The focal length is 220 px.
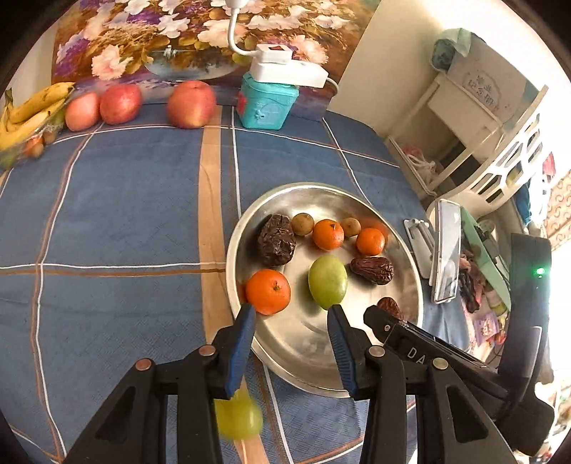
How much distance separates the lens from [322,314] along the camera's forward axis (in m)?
0.21

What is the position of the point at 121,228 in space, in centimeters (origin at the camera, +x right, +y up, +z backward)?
(-17.0, 2.3, -17.4)

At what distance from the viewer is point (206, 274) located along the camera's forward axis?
0.19 meters

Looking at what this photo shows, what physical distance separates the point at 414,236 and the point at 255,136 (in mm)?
312

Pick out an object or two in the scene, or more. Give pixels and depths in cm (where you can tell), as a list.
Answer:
- teal box (268, 104): 27.6 cm
- steel plate (314, 371): 17.7 cm
- blurred green fruit (238, 417)

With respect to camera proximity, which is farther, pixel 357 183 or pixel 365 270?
pixel 357 183

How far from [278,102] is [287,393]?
1.218ft

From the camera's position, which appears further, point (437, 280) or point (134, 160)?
point (437, 280)

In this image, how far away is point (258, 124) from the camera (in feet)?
1.02

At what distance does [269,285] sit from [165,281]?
9.5 cm

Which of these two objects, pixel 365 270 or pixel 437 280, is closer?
pixel 365 270

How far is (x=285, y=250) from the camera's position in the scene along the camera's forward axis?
8.05 inches

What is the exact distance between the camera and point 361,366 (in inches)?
2.69

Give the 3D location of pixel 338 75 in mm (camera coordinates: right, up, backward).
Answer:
(96, 339, -318)

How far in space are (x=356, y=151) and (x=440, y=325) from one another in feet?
1.17

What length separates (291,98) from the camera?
27.7cm

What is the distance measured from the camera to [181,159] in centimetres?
23.0

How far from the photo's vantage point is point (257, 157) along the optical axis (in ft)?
0.90
